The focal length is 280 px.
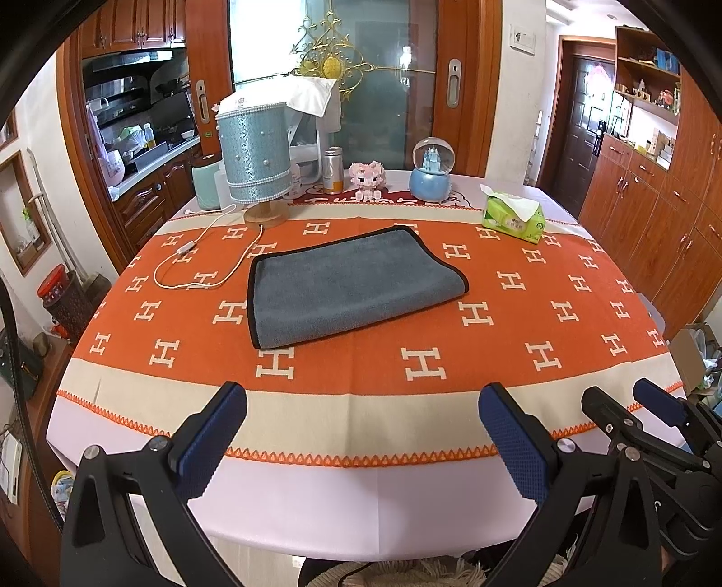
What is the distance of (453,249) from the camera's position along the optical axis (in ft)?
1.570

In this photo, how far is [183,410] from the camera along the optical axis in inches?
10.05

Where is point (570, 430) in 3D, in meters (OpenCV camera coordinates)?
(0.250, 0.158, 0.230)

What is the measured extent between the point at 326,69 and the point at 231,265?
625 millimetres

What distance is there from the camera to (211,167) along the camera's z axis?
0.544m

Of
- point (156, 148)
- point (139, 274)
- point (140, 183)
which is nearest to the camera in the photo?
point (139, 274)

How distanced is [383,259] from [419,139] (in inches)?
22.54

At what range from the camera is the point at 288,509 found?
0.192 m

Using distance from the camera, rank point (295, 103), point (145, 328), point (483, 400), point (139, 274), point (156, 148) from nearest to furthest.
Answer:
point (483, 400) → point (145, 328) → point (139, 274) → point (295, 103) → point (156, 148)

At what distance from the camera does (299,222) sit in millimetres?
546

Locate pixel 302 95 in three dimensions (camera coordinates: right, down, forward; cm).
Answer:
(-13.4, -46.0, 51.6)

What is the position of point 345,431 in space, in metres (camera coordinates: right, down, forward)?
(-0.015, 0.137, 0.253)

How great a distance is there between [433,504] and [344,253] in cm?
37.3

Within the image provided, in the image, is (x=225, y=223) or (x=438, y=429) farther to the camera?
(x=225, y=223)

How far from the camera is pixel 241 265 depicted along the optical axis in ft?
1.471

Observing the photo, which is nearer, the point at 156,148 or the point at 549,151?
the point at 156,148

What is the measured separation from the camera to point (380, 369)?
0.305 meters

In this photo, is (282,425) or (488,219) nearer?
(282,425)

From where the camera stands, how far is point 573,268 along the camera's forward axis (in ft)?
1.481

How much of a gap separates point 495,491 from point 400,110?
0.912 m

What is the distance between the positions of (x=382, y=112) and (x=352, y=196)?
0.340 metres

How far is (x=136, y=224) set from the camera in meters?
1.132

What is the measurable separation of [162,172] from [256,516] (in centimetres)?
187.4
